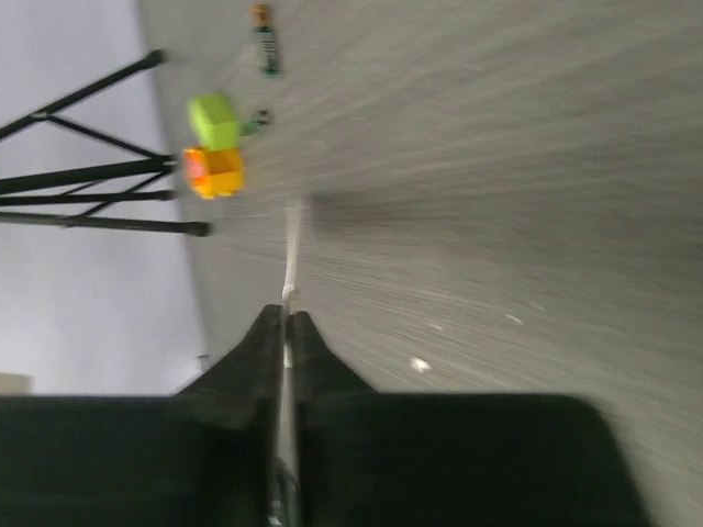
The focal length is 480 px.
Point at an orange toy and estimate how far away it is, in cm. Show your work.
Pixel: (212, 167)
Edge pixels: (213, 152), (213, 198)
Size in pixels = 198 - 152 = 46 px
True size: about 3.9 cm
Depth = focal length * true size / size in pixels = 480 * 3.9 / 46 = 40.7 cm
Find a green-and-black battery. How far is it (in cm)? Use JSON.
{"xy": [264, 33], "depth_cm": 29.1}
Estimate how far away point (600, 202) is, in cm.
12.7
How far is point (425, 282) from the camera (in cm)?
20.6
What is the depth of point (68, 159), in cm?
74.8
